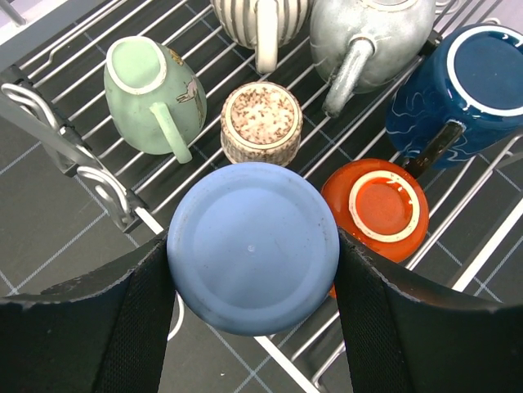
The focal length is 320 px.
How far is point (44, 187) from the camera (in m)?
0.32
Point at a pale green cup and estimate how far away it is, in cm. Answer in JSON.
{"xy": [155, 94], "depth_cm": 23.1}
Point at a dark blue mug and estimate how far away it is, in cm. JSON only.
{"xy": [460, 102], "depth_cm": 21.3}
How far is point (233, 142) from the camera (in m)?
0.25
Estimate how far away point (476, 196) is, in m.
0.33
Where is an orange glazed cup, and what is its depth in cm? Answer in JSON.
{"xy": [373, 196], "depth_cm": 21.9}
